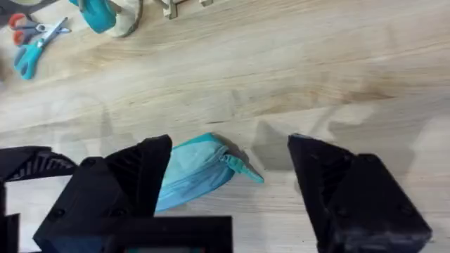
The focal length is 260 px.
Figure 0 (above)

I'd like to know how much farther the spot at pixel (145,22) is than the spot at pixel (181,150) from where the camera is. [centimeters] The distance from the camera to the spot at pixel (145,22) exceeds that to the spot at pixel (181,150) by 8.8 cm.
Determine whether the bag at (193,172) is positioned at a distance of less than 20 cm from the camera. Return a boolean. False
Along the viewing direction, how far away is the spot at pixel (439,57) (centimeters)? The spot at pixel (439,57) is at a depth of 28.4 cm.
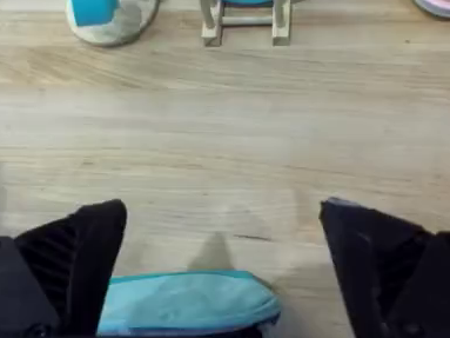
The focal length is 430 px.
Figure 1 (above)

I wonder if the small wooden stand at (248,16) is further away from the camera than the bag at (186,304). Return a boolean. True
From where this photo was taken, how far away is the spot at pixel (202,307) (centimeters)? Measured from the camera, the spot at pixel (202,307) is 29.1 cm away.
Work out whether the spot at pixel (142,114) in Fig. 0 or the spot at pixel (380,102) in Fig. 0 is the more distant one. Comparing the spot at pixel (142,114) in Fig. 0 with the spot at pixel (380,102) in Fig. 0, the object at greater depth is the spot at pixel (142,114) in Fig. 0.
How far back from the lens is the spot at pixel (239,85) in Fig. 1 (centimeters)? The camera sees the spot at pixel (239,85) in Fig. 1 at a depth of 41.3 cm.
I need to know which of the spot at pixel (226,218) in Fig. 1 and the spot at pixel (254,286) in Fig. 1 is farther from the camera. In terms of distance to the camera, between the spot at pixel (226,218) in Fig. 1 and the spot at pixel (254,286) in Fig. 1 the larger belongs to the spot at pixel (226,218) in Fig. 1.
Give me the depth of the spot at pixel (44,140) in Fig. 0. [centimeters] As far as I can tell, the spot at pixel (44,140) in Fig. 0 is 57.3 cm from the camera.
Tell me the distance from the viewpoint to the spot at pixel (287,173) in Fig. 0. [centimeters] Looking through the camera, the spot at pixel (287,173) in Fig. 0 is about 34.9 cm away.
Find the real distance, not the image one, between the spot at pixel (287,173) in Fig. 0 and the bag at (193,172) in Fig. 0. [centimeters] The 3D distance between the spot at pixel (287,173) in Fig. 0 and the bag at (193,172) in Fig. 0 comes to 12.6 cm.
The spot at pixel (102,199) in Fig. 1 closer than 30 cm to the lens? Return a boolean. False
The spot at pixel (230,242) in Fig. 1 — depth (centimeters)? Measured from the camera, the spot at pixel (230,242) in Fig. 1 is 36.7 cm away.
